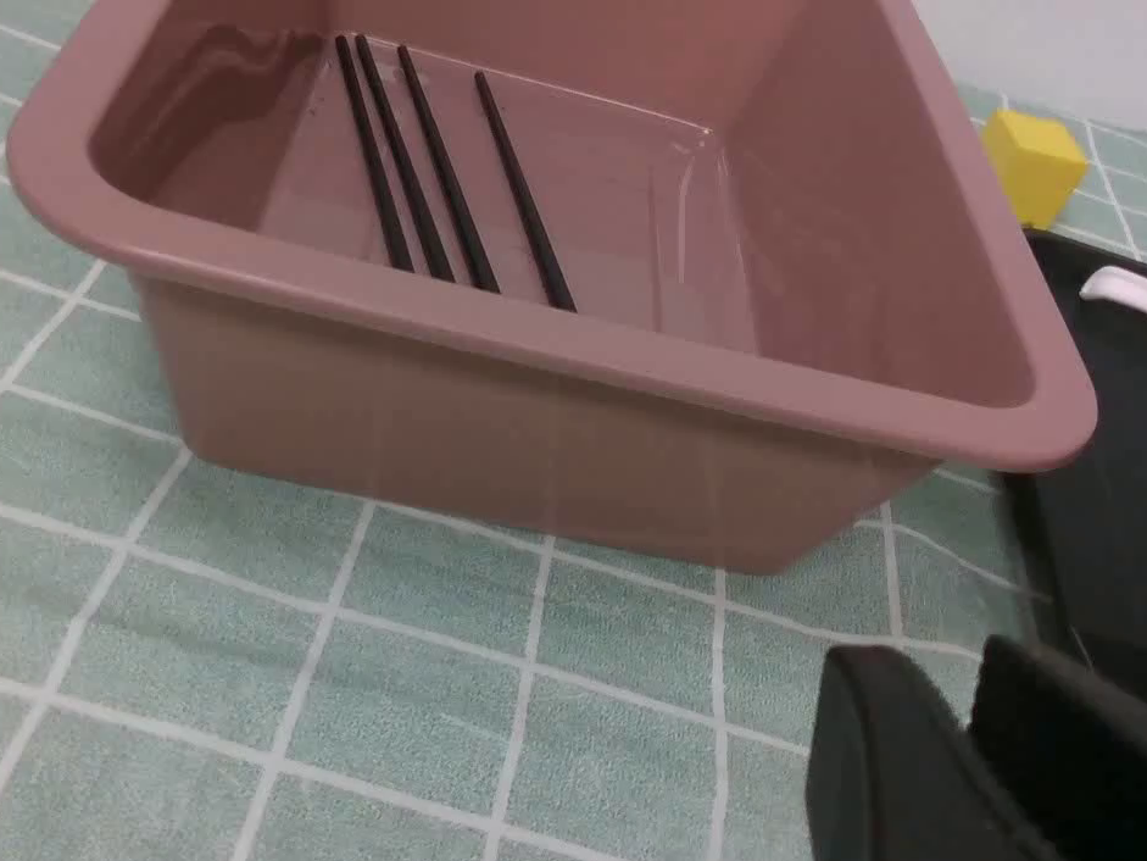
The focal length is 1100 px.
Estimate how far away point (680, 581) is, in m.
0.281
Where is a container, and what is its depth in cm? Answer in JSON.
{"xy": [510, 329], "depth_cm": 19.8}
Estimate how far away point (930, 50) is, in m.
0.348
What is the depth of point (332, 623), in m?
0.245
